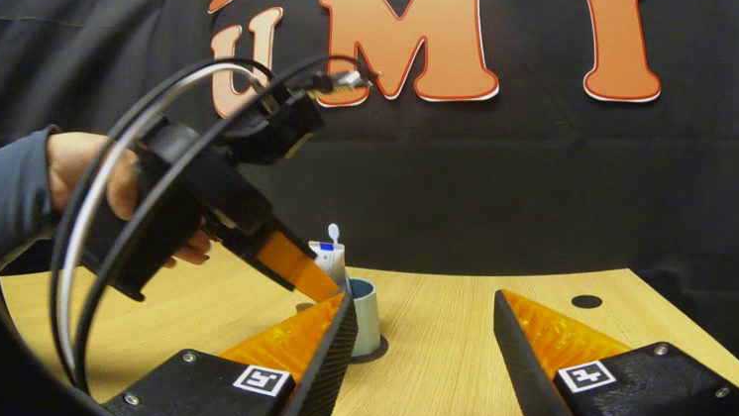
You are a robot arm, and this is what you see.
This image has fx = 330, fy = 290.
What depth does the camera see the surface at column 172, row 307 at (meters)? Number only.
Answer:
0.465
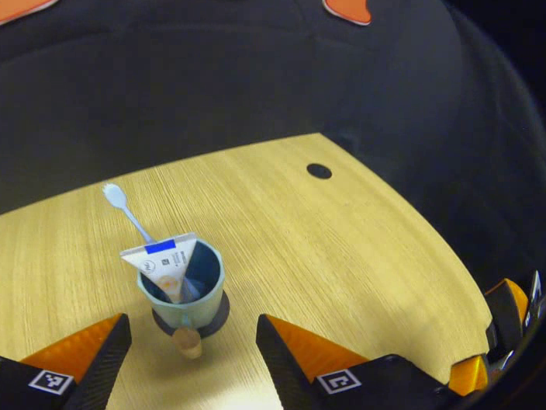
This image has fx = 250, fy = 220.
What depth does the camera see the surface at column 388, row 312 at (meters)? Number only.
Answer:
0.325
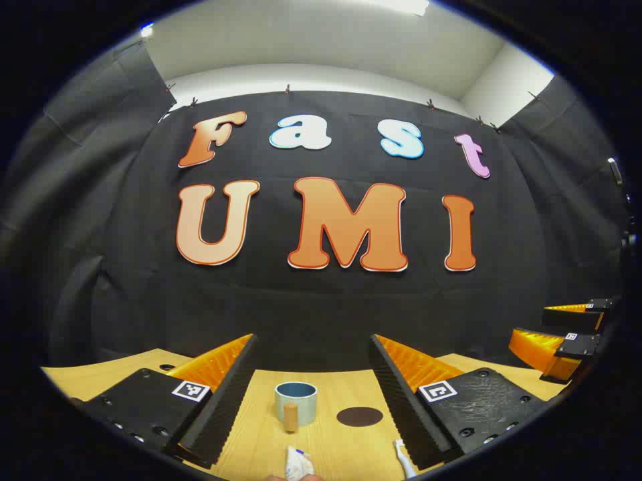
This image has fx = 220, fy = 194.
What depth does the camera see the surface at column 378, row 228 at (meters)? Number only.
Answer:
0.760
